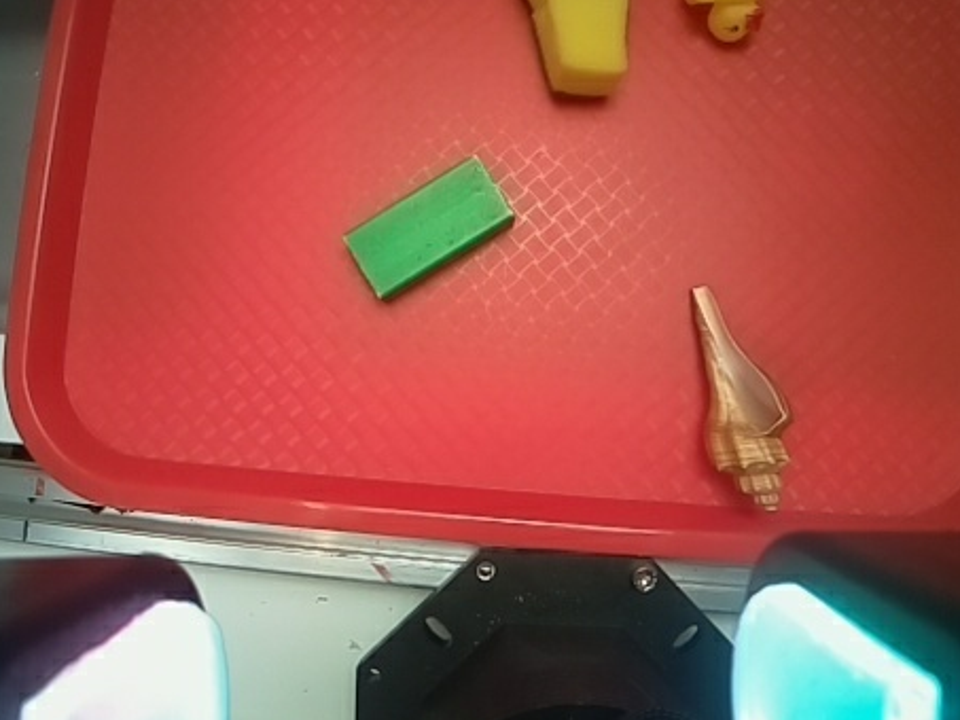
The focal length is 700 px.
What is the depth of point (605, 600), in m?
0.258
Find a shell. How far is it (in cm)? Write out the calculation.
Pixel: (738, 399)
Edge pixels: (710, 400), (777, 394)
Size in the image = sqrt((777 - 710)^2 + (400 - 394)^2) = 67 px
Physical size: about 2.6 cm
Depth = focal length * physical size / size in the image = 700 * 2.6 / 67 = 27.2 cm
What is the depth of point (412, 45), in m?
0.296
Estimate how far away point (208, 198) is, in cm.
29.3
